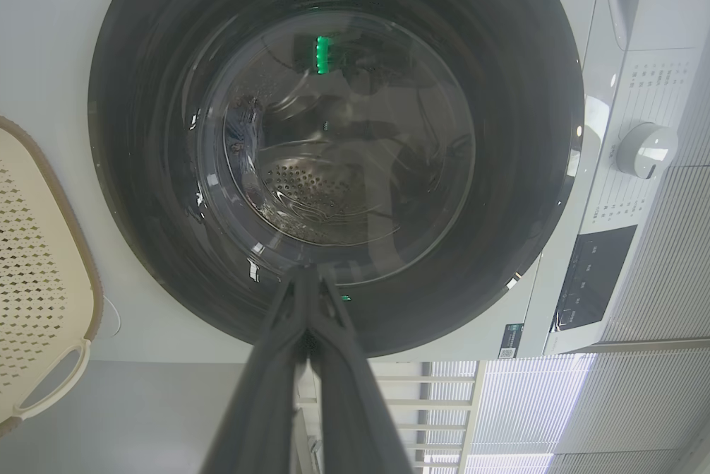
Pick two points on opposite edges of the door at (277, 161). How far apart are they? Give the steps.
True size ~ 47.6 cm
Edges: (94, 161), (571, 161)
Size in pixels = 571 - 94 = 477 px
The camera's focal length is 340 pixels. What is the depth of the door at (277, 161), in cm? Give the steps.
Depth = focal length * true size / size in pixels = 340 * 47.6 / 477 = 33.9 cm
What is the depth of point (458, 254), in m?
0.40
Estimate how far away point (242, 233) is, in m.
0.44
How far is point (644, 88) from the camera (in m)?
0.33
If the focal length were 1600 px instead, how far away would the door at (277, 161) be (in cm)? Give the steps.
Depth = focal length * true size / size in pixels = 1600 * 47.6 / 477 = 159.7 cm
